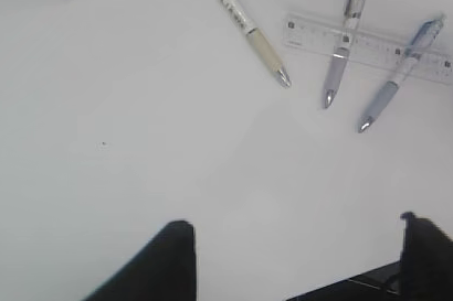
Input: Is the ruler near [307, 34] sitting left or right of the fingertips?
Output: right
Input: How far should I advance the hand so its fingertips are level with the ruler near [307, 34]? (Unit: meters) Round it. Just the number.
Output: 0.36
